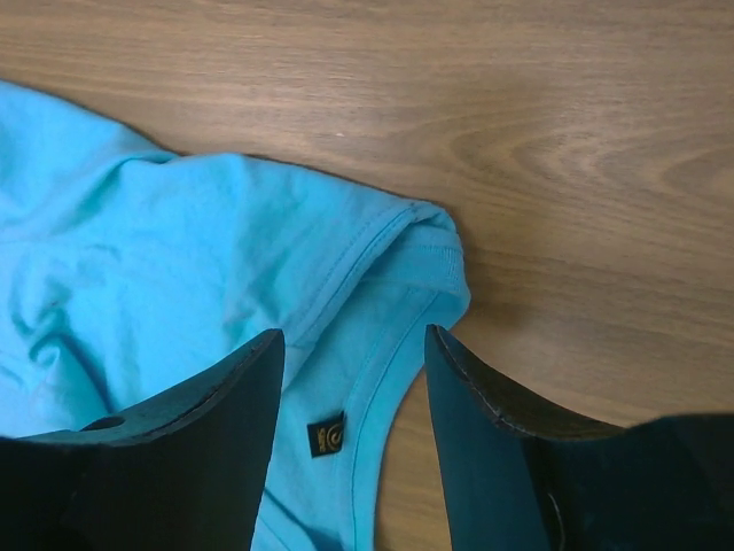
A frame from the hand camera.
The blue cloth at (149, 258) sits 12.5cm from the gripper's fingertips.
